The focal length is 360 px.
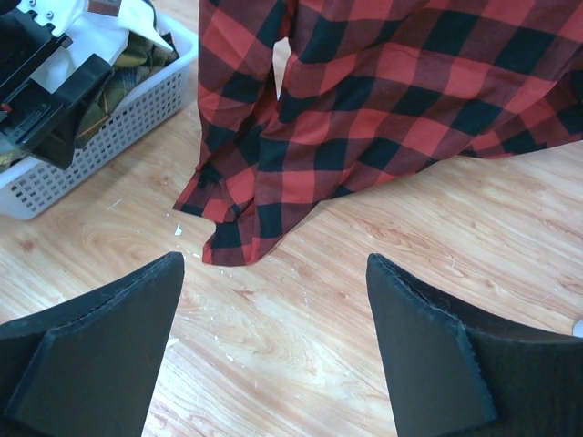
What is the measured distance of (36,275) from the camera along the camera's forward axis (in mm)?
395

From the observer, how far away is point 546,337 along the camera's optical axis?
0.07 m

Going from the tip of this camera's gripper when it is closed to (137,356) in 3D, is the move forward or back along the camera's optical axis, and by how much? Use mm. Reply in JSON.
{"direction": "back", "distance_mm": 43}

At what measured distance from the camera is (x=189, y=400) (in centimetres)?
34.0

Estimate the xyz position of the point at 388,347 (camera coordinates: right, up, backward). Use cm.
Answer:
(3.4, -4.4, -11.9)

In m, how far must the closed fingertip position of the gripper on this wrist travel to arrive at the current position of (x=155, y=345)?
0.05

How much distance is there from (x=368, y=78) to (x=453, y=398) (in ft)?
1.15

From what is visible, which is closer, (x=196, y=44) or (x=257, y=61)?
(x=257, y=61)

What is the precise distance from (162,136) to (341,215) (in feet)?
0.93

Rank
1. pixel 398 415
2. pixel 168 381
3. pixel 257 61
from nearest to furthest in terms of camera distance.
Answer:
pixel 398 415
pixel 257 61
pixel 168 381

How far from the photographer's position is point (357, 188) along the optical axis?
46.4 centimetres

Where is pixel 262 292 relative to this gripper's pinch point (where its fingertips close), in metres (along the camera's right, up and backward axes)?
(-0.023, -0.067, -0.253)

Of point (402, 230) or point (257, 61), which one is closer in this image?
point (257, 61)

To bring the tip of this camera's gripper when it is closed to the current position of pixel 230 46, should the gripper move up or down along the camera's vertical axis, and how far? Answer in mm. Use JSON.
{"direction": "up", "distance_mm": 167}

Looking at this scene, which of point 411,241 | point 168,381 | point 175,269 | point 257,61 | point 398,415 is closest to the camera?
point 398,415

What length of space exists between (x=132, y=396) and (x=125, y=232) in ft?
1.19

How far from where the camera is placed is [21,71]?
0.27 metres

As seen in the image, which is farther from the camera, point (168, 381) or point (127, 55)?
point (127, 55)

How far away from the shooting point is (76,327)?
0.08 metres

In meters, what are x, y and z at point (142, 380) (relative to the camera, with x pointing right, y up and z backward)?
(-0.046, -0.051, -0.110)

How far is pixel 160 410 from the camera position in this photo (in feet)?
1.10

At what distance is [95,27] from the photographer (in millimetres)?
333

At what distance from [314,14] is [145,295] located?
0.27 meters

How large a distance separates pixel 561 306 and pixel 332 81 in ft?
1.24

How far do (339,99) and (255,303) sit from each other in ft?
0.79

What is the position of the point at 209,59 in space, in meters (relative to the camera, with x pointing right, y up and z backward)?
(-0.072, 0.142, -0.319)

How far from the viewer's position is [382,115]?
16.05 inches
